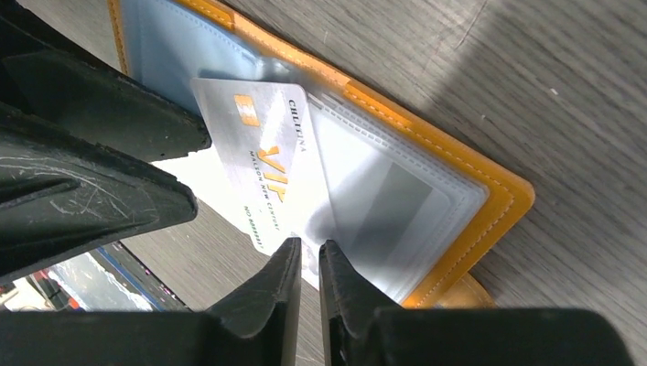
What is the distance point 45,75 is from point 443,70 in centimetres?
13.2

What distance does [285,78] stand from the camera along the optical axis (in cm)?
11.9

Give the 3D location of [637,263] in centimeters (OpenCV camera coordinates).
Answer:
(7.6, 2.0, 9.6)

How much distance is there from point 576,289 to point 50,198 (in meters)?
0.154

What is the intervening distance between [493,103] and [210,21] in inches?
3.49

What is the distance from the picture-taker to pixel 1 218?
0.116 m

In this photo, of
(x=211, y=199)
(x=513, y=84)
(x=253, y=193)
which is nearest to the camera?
(x=513, y=84)

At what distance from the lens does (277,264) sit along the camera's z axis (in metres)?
0.112

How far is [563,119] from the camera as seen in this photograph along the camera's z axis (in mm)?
88

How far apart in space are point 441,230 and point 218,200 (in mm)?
113

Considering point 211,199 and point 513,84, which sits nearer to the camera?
point 513,84

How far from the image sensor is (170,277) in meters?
0.328

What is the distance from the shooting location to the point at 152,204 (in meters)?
0.123

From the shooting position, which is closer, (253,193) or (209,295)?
(253,193)

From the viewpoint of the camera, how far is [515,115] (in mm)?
93

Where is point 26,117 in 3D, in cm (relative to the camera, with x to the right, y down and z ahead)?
(-8.1, -1.8, 10.6)

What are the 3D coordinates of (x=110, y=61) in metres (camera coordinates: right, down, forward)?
(-0.100, -0.057, 0.185)

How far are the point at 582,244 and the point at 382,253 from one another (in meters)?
0.057

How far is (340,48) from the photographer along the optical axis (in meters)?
0.110

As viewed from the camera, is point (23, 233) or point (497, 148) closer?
point (497, 148)

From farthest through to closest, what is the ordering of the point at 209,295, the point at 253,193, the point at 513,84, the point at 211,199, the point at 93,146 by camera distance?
the point at 209,295 → the point at 211,199 → the point at 253,193 → the point at 93,146 → the point at 513,84

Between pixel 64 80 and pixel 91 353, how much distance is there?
139 millimetres

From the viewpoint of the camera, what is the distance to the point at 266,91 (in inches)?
4.81
